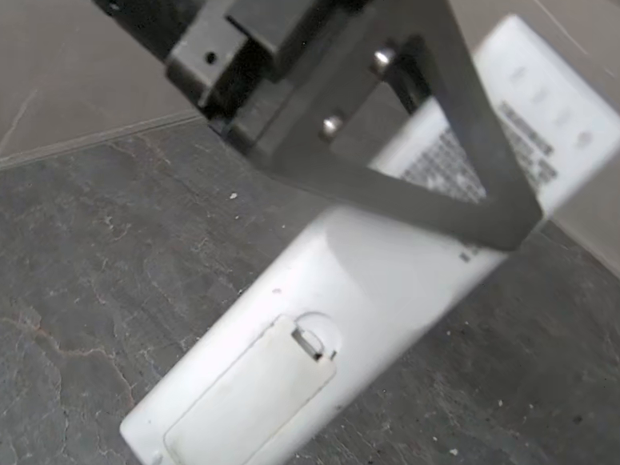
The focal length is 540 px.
### The surface at (218, 361) is how far from the camera? Round it.
18 centimetres.

### What's the z-distance of the surface at (225, 259) from the camera? Round it.
57 centimetres.

### What depth does the camera see the surface at (90, 198) at? Round it.
59 centimetres.

